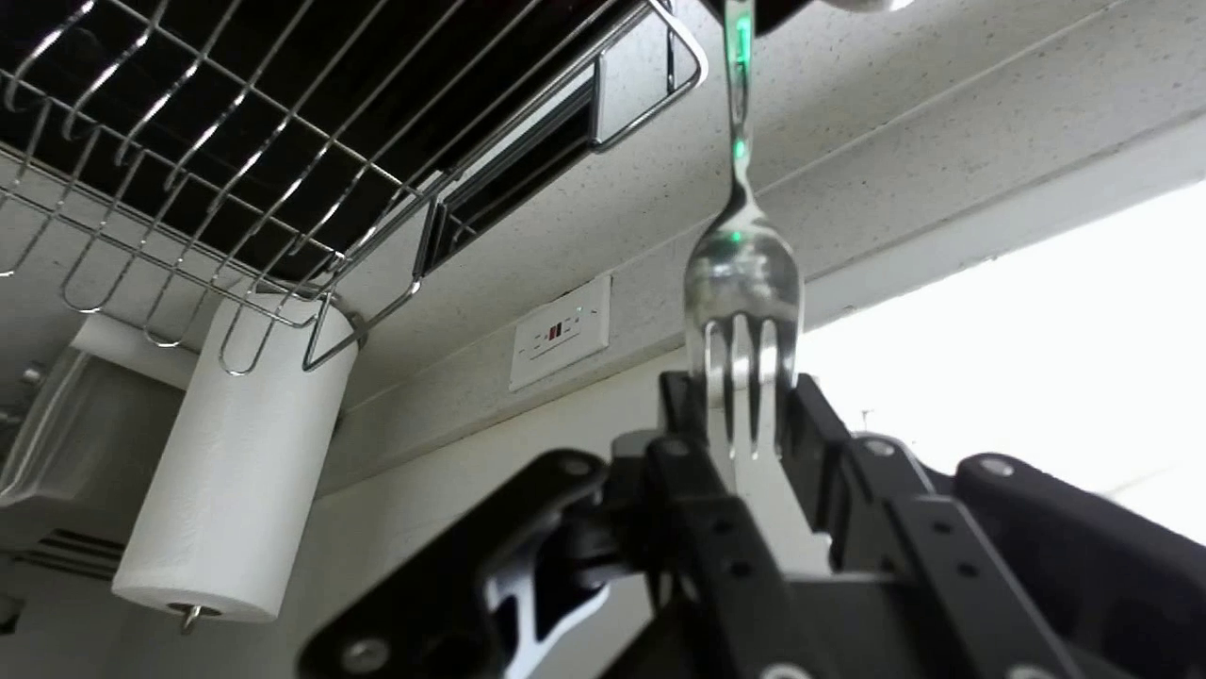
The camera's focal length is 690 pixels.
> Which side edge, left or right, could the paper towel roll reach only after the longer sideways trip?
Right.
> For a person standing where the camera is and facing the same way, which hand, right or left, is nearer to the paper towel roll?
Left.
